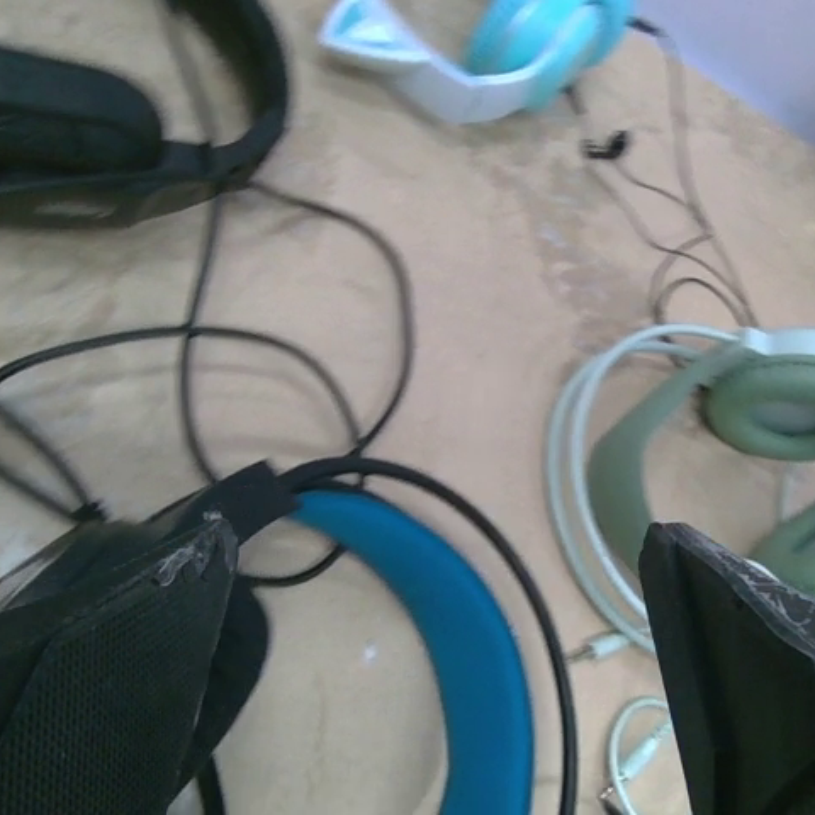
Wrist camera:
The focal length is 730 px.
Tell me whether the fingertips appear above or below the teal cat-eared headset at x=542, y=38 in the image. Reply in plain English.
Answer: The fingertips appear below the teal cat-eared headset at x=542, y=38 in the image.
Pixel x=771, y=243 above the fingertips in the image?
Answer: Yep.
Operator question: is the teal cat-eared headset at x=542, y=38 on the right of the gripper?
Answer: yep
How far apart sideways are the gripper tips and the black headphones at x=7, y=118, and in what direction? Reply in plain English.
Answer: The sideways correction needed to align the end effector with the black headphones at x=7, y=118 is 5.1 in left.
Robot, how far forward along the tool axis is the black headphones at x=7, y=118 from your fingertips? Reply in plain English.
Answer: Depth-wise, along the approach, the black headphones at x=7, y=118 lie in front of the fingers by 4.7 in.
